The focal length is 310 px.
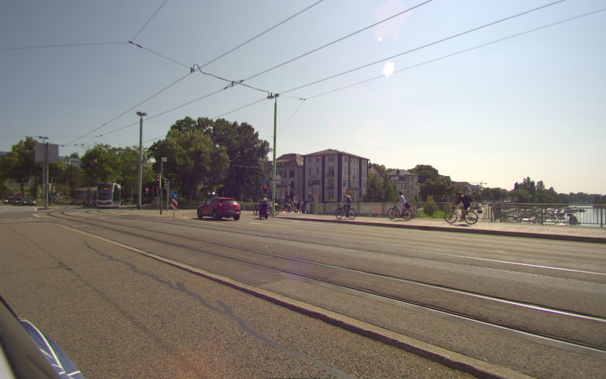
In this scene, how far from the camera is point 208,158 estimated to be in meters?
51.3

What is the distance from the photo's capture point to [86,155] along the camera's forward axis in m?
75.8

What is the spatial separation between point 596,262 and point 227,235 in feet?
32.8

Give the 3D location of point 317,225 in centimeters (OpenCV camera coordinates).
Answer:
(102, 198, 1709)

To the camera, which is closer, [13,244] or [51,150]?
[13,244]

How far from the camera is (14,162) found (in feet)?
206

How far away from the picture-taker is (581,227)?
1455 cm

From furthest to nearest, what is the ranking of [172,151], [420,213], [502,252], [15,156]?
[15,156] → [172,151] → [420,213] → [502,252]

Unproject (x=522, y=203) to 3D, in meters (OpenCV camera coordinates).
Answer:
(12.41, 0.81, 17.41)

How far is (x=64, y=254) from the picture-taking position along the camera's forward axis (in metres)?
7.81

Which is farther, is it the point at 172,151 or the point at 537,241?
the point at 172,151

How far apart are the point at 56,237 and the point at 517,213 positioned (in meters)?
21.8

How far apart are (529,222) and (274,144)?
63.4 ft

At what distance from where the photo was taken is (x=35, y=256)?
24.9 ft

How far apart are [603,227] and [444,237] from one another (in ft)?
26.9

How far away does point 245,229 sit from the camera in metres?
14.1

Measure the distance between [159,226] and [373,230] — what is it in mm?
10145

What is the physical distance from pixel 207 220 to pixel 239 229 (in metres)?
7.50

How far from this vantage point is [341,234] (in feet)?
41.3

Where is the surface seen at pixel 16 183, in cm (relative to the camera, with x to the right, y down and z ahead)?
(-6100, -94, 6811)

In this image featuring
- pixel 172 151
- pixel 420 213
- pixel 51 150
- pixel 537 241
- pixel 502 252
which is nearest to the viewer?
pixel 502 252

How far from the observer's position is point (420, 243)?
10.3 meters

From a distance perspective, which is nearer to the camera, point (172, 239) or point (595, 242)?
point (172, 239)
